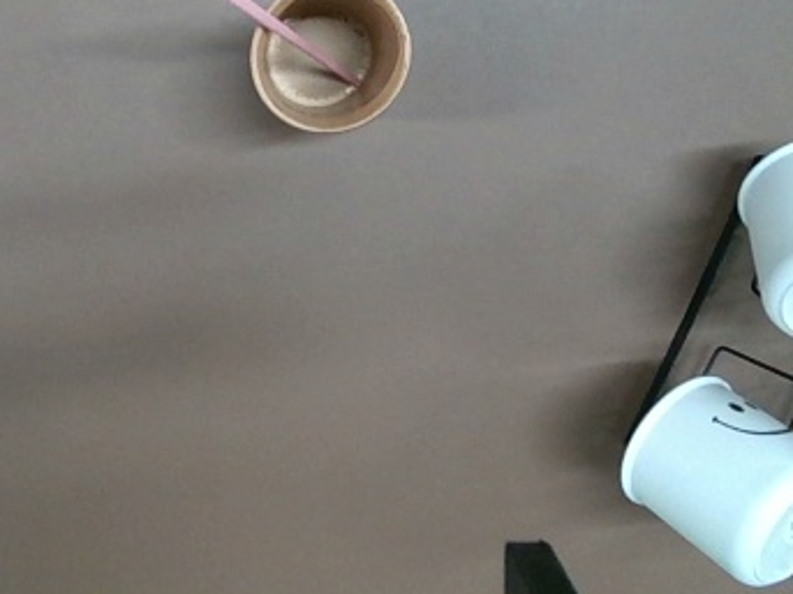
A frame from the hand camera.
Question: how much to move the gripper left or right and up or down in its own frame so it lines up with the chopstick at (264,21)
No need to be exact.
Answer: 1 centimeter to the left, 13 centimeters up

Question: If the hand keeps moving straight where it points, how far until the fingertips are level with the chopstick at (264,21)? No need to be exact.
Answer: 30 centimeters

